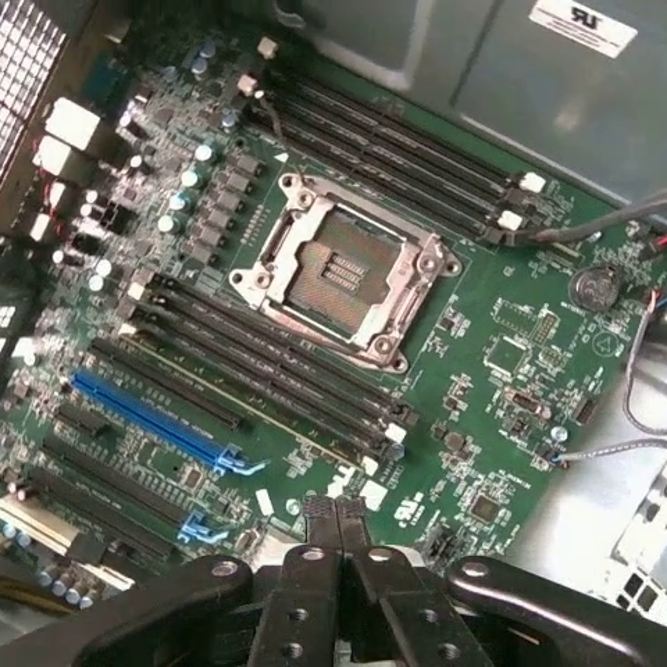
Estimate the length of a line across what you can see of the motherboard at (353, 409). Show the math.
Physical size: about 28.4 cm
Opposite edges: (49, 253), (536, 504)
Size in pixels = sqrt((536 - 49)^2 + (504 - 253)^2) = 548 px
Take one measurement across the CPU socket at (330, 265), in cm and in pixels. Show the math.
Physical size: about 8.4 cm
Opposite edges: (270, 234), (417, 310)
Size in pixels = sqrt((417 - 270)^2 + (310 - 234)^2) = 165 px
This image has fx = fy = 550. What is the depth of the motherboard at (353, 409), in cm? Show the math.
Distance = focal length * physical size / size in pixels = 550 * 28.4 / 548 = 28.5 cm
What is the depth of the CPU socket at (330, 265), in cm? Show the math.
Distance = focal length * physical size / size in pixels = 550 * 8.4 / 165 = 28.0 cm
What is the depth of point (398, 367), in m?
0.283
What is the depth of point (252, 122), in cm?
28.0
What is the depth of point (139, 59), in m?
0.284
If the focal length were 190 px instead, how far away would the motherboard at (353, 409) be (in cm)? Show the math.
Distance = focal length * physical size / size in pixels = 190 * 28.4 / 548 = 9.8 cm
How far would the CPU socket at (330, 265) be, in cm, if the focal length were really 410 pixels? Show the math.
Distance = focal length * physical size / size in pixels = 410 * 8.4 / 165 = 20.9 cm
